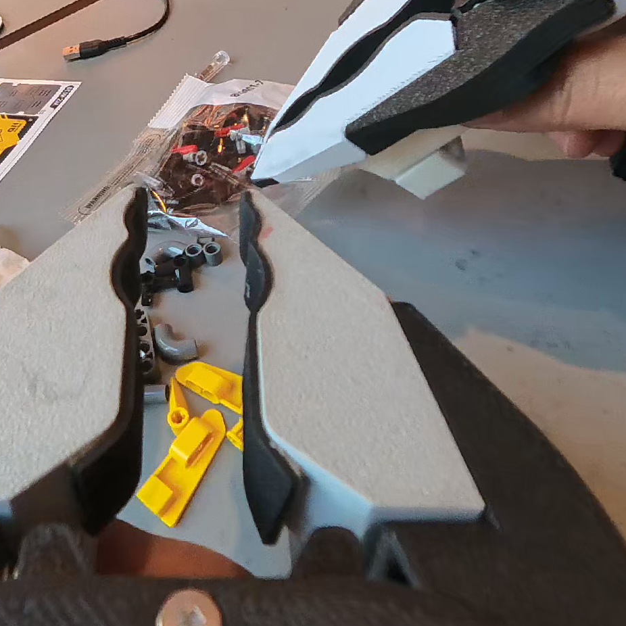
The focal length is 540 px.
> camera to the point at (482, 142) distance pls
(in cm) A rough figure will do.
About 27 cm
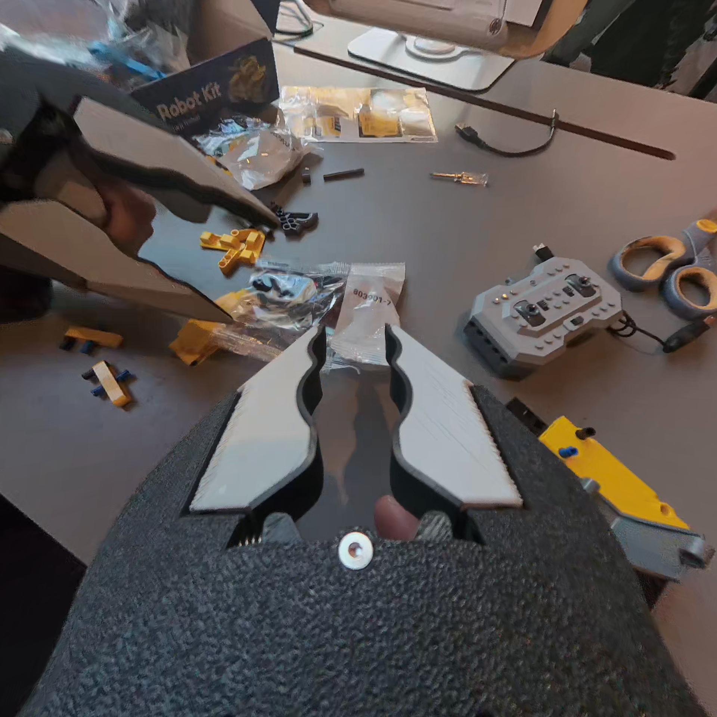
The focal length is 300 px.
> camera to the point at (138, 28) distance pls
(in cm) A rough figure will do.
About 37 cm
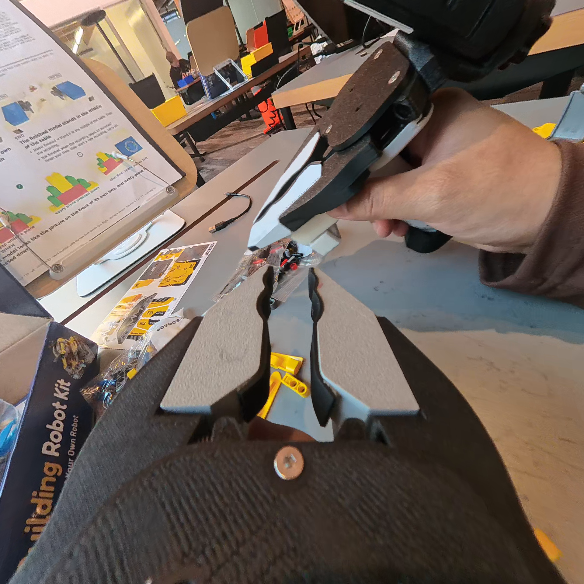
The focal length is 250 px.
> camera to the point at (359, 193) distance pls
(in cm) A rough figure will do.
About 14 cm
